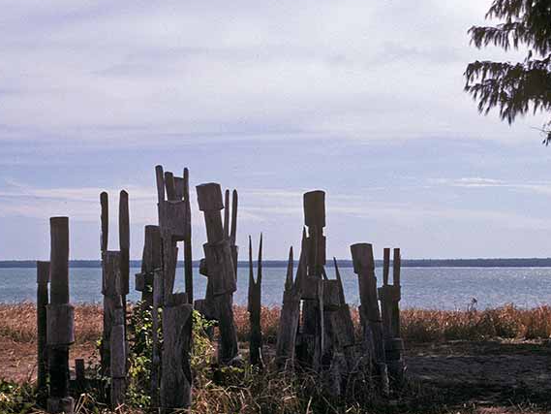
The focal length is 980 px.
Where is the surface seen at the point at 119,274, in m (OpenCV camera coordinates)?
(-1.31, 0.57, 8.20)

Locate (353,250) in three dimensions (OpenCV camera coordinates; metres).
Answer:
(0.76, 0.42, 9.54)

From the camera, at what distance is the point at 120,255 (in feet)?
27.3

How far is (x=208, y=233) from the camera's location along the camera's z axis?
8550mm

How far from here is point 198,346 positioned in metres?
8.57

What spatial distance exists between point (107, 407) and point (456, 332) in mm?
8732

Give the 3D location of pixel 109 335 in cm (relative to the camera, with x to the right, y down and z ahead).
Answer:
(-149, 116, 877)

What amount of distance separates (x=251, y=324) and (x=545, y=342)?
22.7ft

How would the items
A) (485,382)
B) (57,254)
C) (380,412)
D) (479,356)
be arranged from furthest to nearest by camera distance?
(479,356)
(485,382)
(380,412)
(57,254)

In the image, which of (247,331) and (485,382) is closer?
(485,382)

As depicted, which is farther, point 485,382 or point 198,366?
point 485,382

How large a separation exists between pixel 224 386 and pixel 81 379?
51.1 inches

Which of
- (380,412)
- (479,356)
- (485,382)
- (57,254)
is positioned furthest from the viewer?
(479,356)

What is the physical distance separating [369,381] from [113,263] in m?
2.70

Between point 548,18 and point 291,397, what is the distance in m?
9.29

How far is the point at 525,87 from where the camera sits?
50.5 ft

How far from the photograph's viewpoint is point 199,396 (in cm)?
797

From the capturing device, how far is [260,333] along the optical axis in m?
9.34

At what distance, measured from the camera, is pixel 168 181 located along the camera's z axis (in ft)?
28.7

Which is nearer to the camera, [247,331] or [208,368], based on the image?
[208,368]

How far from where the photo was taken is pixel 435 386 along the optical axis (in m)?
10.1

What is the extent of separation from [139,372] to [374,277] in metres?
2.41

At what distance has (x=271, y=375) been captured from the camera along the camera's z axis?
8.71 meters
